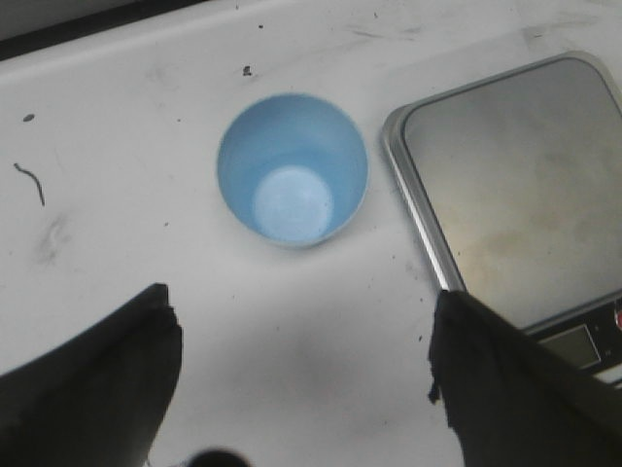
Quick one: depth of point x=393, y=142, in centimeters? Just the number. 29.3
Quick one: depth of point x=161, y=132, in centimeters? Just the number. 32.0
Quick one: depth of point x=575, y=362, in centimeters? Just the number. 27.3
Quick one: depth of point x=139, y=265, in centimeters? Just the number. 29.8
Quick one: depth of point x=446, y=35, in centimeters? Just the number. 34.6
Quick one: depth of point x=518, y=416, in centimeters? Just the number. 7.9
